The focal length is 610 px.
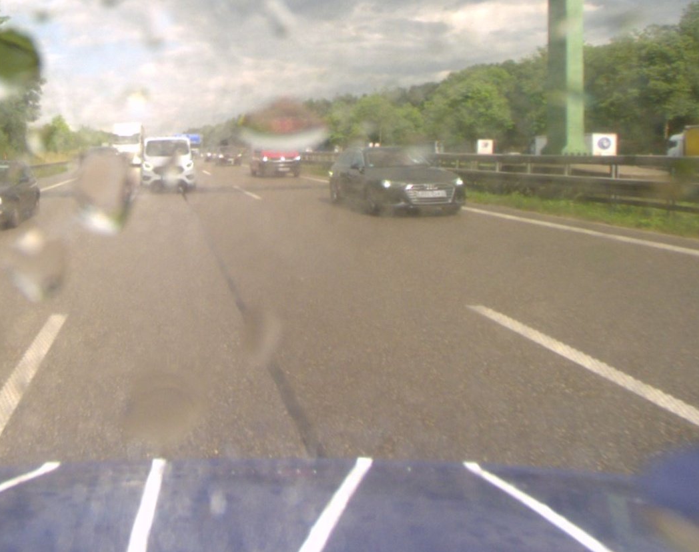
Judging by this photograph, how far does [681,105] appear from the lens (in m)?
77.6

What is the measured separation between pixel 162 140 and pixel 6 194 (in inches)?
414

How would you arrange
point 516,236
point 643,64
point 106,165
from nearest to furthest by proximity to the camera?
point 516,236 < point 106,165 < point 643,64

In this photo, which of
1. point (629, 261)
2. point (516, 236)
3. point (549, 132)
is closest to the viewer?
point (629, 261)

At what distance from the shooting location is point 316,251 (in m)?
9.66

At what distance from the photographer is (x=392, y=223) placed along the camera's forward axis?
13263mm

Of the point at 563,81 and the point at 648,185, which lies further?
the point at 563,81

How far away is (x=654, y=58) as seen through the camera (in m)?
79.9

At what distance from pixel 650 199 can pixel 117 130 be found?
46.8 metres

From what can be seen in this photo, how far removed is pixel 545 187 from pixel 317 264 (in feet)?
26.1

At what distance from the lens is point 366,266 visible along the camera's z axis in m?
8.63

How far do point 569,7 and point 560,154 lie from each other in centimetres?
334

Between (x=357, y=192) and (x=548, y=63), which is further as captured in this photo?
(x=548, y=63)

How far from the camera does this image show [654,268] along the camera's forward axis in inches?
358

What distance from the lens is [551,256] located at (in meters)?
9.73

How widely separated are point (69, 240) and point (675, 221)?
10452 millimetres

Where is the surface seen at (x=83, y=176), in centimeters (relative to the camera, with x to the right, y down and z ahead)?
(-1334, -471, 2831)

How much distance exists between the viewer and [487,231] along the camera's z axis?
12.0 metres

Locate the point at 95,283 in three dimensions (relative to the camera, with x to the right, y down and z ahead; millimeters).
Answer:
(-3139, 174, 7148)

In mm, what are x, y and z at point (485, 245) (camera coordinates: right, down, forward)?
(1890, -543, 10533)

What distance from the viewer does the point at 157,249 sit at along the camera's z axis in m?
9.61

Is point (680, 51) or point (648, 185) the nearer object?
point (648, 185)

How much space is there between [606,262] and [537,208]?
4957mm
